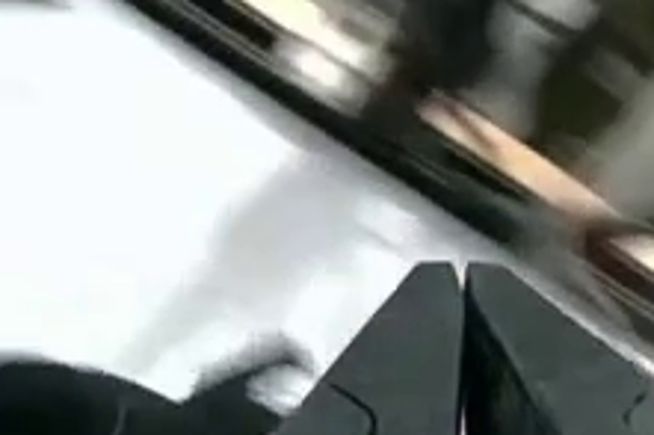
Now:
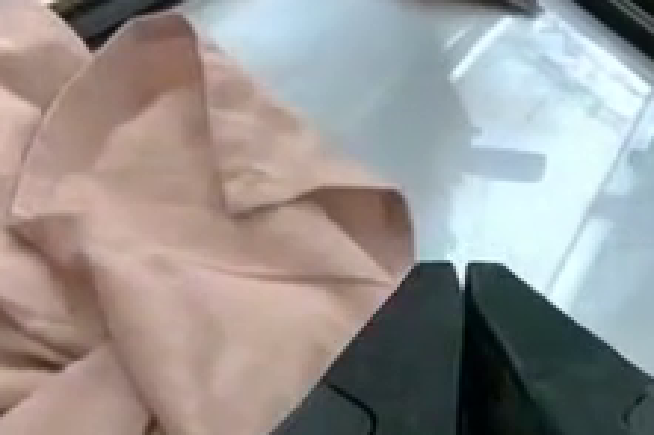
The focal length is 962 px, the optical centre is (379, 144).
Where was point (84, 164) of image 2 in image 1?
out of view
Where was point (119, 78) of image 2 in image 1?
out of view
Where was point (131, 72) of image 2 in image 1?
out of view
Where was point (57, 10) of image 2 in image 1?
out of view
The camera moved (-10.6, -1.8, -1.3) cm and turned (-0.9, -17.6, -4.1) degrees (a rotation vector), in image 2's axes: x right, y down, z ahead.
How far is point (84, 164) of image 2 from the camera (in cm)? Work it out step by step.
Same point in image 1: out of view, so can't triangulate
Depth by eye: about 37.6 cm
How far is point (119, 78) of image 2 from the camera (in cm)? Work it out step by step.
Same point in image 1: out of view, so can't triangulate
Depth by eye: about 39.8 cm
